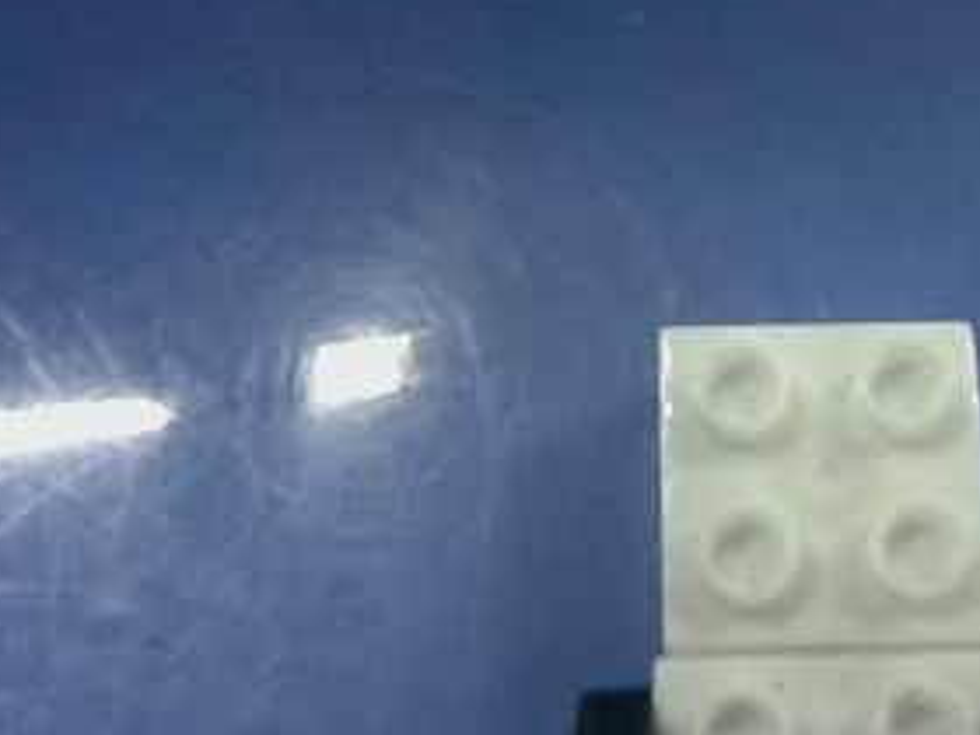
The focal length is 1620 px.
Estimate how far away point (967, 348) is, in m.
0.163
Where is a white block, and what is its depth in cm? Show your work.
Pixel: (827, 523)
Endpoints: (827, 328), (833, 647)
Apparent span = √((833 − 827)² + (647 − 328)²) = 319 px
True span ≈ 3.1 cm
Depth = focal length × true span ÷ apparent span = 1620 × 3.1 ÷ 319 = 15.7 cm
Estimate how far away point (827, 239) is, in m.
0.191
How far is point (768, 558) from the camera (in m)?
0.154
